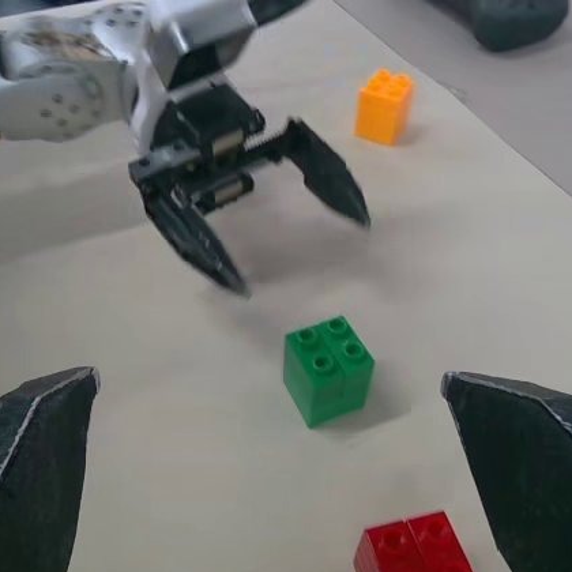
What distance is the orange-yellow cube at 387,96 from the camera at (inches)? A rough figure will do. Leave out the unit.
15

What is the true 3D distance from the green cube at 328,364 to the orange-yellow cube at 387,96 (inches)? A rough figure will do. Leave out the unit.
9

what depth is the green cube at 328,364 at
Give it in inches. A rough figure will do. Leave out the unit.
9

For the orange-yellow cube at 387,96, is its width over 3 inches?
No

